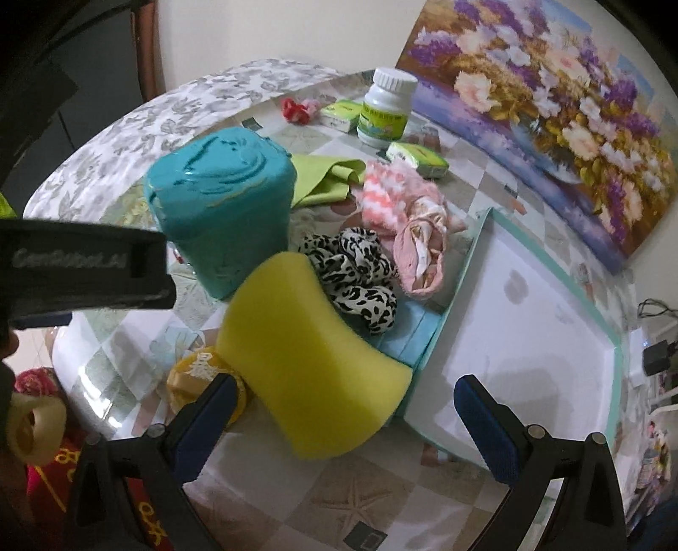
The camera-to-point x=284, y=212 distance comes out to 14.6 cm.
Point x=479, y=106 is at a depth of 31.1 cm.
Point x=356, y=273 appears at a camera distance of 14.7 cm.
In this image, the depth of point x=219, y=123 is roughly 23.5 cm.
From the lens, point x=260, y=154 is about 12.2 cm away.
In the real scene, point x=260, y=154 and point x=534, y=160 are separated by 45.6 cm, point to point.
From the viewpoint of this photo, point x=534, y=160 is 31.5 cm away.
